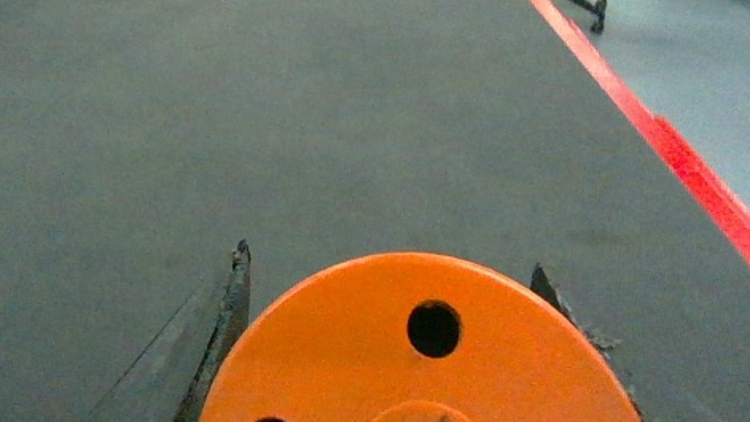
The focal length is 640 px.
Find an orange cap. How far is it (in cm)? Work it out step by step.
Location: (422, 387)
Edges: (217, 375), (615, 375)
Size in the image = 615 − 217 = 398 px
Real size ≈ 4.1 cm
Distance = focal length × real size / size in the image = 640 × 4.1 / 398 = 6.6 cm
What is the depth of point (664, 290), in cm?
42.6
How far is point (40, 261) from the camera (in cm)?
42.9
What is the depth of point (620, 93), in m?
0.69
